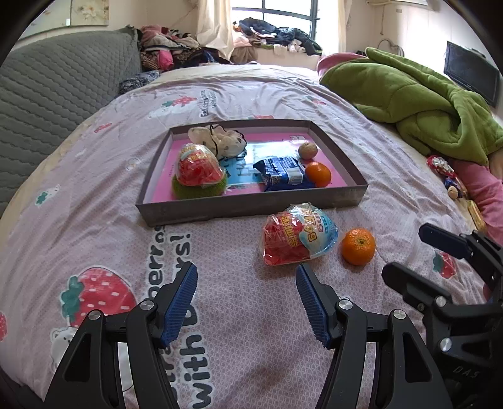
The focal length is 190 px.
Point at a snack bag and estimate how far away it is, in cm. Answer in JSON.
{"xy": [297, 234], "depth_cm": 15.8}
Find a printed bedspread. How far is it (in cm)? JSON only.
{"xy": [94, 195], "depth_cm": 25.0}
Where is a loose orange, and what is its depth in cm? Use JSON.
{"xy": [358, 246], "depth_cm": 17.6}
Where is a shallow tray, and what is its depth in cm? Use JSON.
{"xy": [252, 206], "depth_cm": 22.5}
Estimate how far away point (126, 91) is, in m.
0.878
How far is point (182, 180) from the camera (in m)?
0.222
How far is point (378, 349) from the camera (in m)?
0.059
